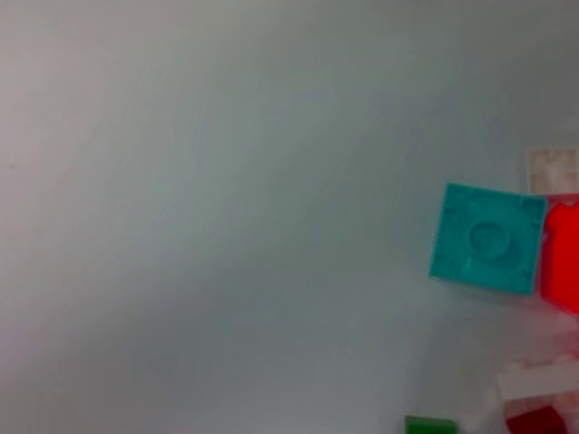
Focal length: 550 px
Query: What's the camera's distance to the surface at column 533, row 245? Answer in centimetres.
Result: Looks like 17.6 cm.
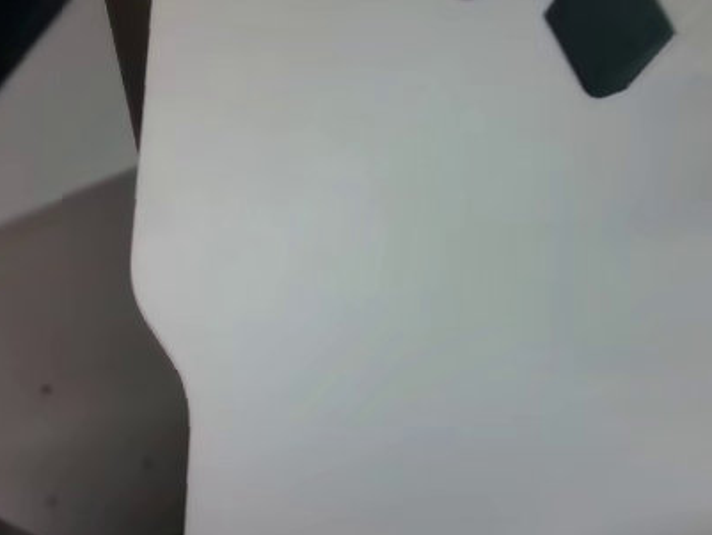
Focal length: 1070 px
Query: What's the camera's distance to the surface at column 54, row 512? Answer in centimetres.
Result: Looks like 102.2 cm.
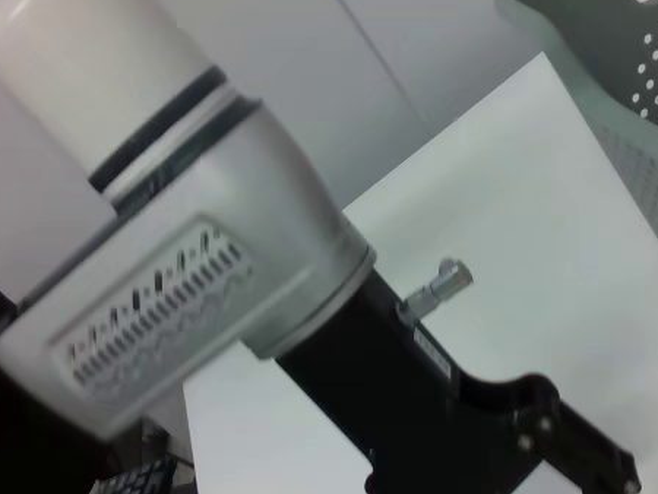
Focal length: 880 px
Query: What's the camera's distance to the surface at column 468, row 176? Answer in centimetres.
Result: Looks like 69.8 cm.
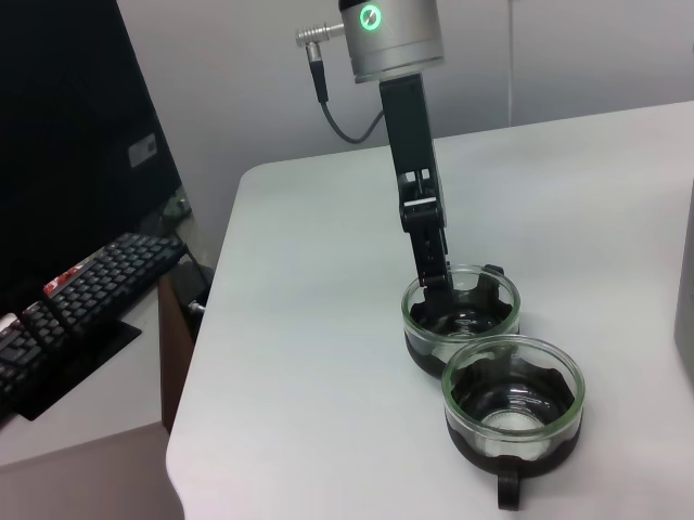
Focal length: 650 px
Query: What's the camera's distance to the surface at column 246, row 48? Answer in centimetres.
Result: Looks like 72.3 cm.
